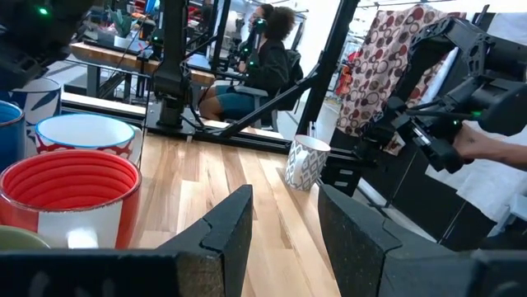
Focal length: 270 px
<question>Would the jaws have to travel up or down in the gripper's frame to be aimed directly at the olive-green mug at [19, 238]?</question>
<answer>Down</answer>
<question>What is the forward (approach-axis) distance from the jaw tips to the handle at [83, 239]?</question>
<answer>4.0cm</answer>
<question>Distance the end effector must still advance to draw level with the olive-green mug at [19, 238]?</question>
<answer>3.3cm</answer>
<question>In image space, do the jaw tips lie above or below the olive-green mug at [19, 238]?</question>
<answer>Above</answer>
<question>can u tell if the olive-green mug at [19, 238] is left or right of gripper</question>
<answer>Left</answer>
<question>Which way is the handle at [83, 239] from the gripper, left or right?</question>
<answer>Left</answer>
